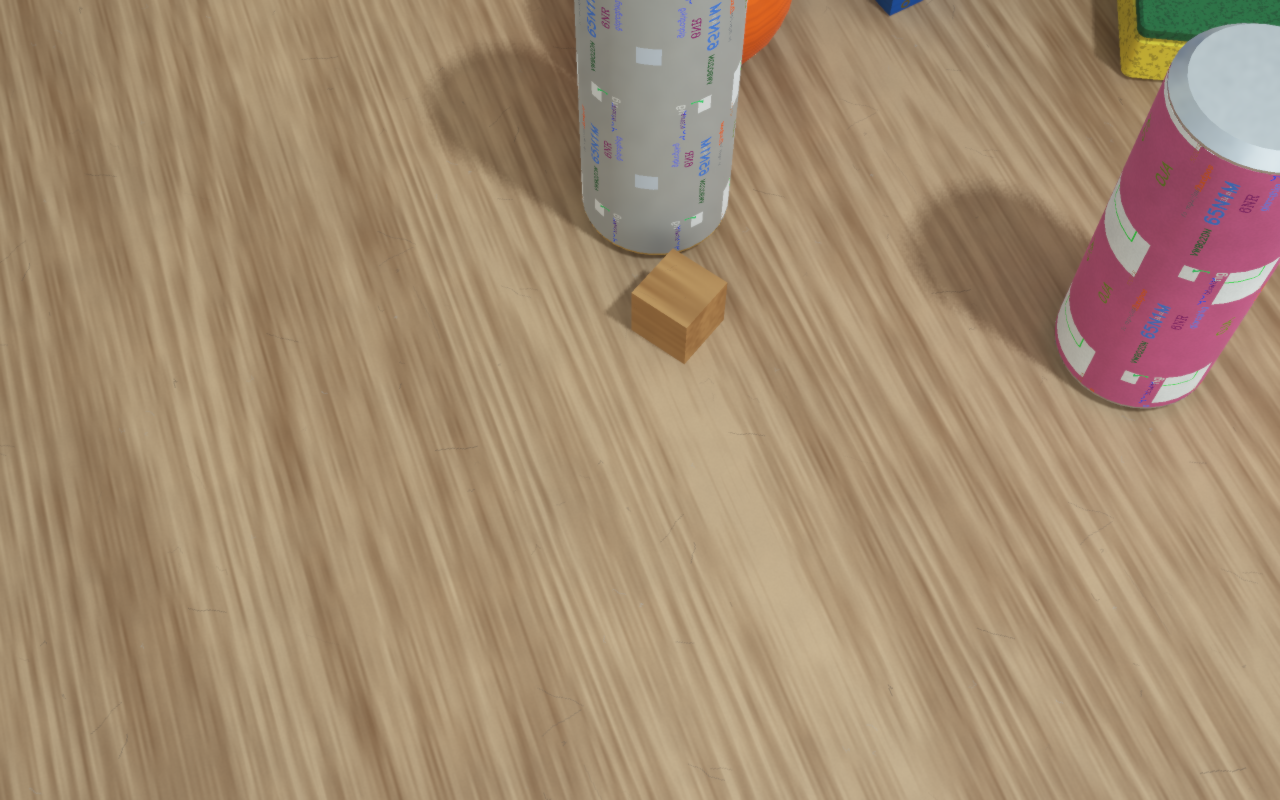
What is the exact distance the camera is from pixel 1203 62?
1.347 ft

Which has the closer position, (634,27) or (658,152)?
(634,27)

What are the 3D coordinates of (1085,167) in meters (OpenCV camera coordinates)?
(0.166, -0.087, 0.562)

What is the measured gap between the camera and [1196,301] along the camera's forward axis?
0.45 m

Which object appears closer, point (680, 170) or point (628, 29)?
point (628, 29)

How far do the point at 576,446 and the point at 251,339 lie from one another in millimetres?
121

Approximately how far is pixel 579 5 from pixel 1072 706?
25.9 centimetres

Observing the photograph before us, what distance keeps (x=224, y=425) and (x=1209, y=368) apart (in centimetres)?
32.8

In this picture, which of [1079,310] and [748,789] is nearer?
[748,789]

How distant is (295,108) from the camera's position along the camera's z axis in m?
0.57

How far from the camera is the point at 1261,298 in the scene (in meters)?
0.53

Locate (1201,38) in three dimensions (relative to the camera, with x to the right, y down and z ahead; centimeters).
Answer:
(15.5, -10.0, 41.7)

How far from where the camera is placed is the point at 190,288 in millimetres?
532

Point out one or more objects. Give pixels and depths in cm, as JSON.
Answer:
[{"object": "block", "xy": [678, 305], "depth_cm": 50.3}]

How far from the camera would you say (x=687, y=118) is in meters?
0.47

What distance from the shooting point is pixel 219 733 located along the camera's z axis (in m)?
0.45

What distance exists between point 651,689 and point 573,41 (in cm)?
26.5

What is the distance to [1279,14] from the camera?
563 mm
